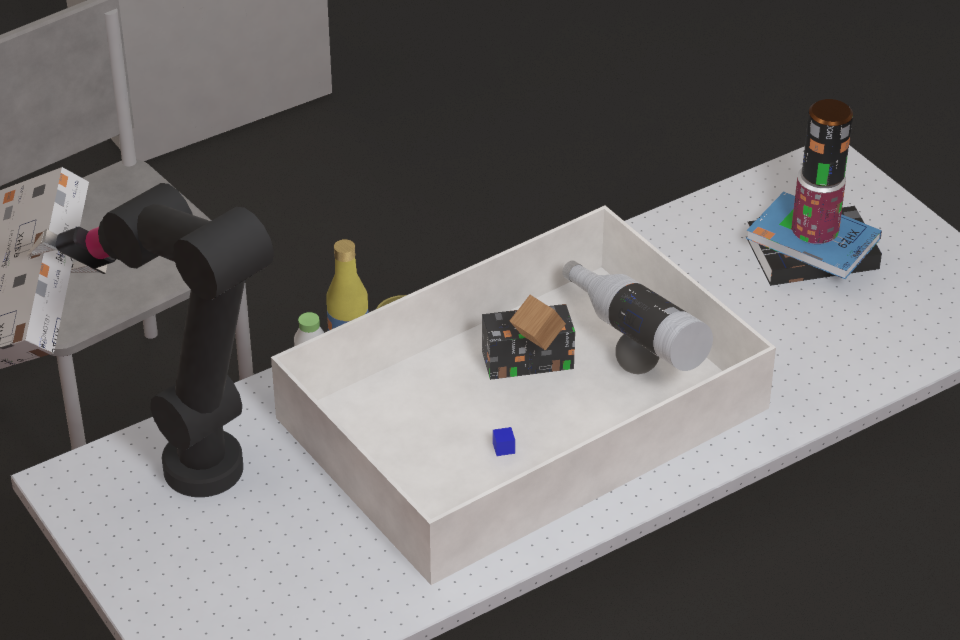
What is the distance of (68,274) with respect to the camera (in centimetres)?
331.3

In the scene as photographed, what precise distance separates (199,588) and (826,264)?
3.638 feet

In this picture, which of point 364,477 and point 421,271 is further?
point 421,271

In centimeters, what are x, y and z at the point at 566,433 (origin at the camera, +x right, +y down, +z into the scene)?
(12.5, 16.4, 331.8)

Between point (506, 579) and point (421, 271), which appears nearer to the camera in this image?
point (506, 579)

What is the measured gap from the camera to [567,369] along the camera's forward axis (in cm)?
341.9

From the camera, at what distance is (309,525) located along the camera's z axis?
10.450 ft

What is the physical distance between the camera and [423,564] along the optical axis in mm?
3095

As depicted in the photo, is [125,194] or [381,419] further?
[125,194]

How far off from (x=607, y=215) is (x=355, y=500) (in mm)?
635

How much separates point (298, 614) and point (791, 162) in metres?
1.248

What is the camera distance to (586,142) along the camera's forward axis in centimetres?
539.7

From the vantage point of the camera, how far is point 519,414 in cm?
334.8

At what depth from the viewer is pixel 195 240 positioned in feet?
9.399

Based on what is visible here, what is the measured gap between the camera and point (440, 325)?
3443mm

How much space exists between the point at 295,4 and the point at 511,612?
5.600 ft

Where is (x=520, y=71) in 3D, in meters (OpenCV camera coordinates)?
(0.099, -0.608, 5.613)
